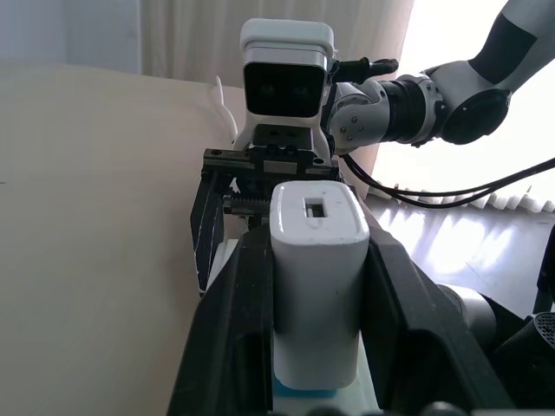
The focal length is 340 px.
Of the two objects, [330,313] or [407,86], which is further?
[407,86]

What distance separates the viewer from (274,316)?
8.3 cm

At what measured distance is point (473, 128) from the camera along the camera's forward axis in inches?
11.42

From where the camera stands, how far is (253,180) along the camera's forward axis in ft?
0.63

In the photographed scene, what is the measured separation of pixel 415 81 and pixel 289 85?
169mm

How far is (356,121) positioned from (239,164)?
0.453 ft

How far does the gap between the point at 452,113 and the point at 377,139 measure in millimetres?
63

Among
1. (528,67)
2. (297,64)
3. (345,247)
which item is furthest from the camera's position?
(528,67)

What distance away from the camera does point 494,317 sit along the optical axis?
353mm

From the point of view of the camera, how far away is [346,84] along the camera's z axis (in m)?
0.28

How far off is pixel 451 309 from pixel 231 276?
0.04 metres

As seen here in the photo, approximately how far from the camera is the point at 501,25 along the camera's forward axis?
0.25 metres

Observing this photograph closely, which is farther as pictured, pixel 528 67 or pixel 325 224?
pixel 528 67

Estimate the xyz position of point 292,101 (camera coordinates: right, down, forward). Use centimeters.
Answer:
(0.8, -5.8, 18.2)

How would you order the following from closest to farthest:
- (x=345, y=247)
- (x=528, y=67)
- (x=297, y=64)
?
1. (x=345, y=247)
2. (x=297, y=64)
3. (x=528, y=67)

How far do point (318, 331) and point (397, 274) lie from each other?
2.5cm

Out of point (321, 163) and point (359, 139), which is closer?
point (321, 163)

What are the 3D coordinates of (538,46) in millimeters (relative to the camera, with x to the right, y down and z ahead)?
(189, -119, 241)

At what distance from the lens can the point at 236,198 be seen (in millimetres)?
193

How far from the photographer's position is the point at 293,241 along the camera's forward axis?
0.07 metres

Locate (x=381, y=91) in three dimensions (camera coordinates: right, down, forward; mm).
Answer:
(85, -99, 278)

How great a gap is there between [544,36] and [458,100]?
6.6 centimetres

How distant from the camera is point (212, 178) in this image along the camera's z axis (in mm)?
189
